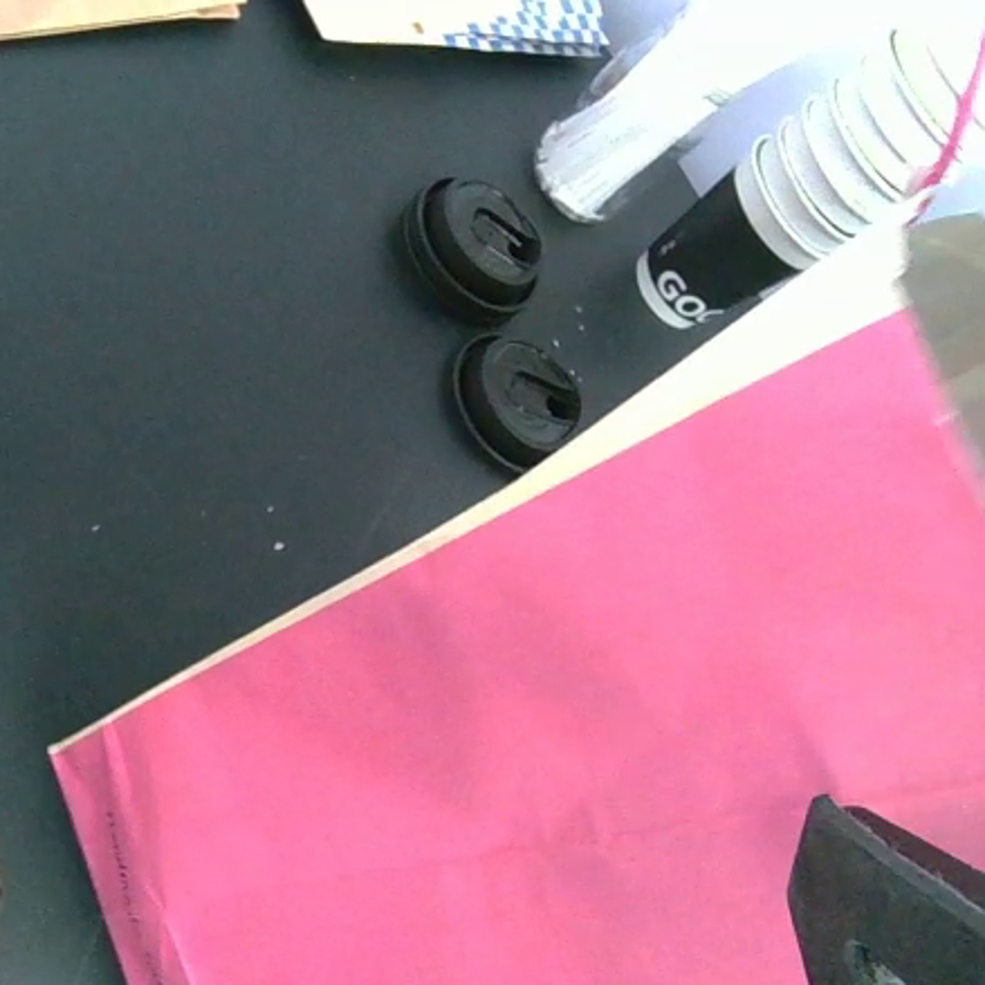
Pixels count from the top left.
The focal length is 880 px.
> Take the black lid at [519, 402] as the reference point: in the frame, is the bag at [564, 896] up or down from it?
Down.
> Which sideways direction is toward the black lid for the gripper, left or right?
Right.
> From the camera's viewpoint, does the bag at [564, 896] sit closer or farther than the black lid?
Closer.
